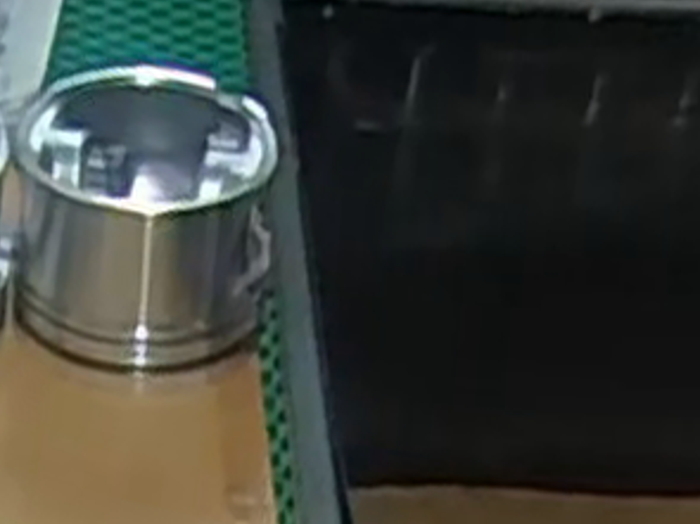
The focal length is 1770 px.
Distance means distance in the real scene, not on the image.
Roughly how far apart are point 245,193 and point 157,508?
14.5 centimetres

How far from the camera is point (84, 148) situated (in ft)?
2.72

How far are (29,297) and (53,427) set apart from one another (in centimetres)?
6.5

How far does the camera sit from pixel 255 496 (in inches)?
30.60

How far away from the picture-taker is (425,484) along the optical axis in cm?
204.9

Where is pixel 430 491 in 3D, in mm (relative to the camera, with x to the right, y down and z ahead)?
(91, 263, 2035)

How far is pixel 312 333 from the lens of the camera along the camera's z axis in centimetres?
115.4

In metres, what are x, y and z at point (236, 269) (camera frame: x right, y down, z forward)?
(-0.053, 0.003, 0.817)

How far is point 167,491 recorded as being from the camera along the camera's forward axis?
0.77 meters

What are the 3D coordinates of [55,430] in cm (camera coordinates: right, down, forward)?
(-13.1, 7.5, 78.1)

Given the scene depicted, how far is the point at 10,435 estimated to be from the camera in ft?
2.50

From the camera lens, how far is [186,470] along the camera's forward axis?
0.78 metres

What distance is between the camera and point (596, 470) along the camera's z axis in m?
2.24

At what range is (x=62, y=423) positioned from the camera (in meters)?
0.79
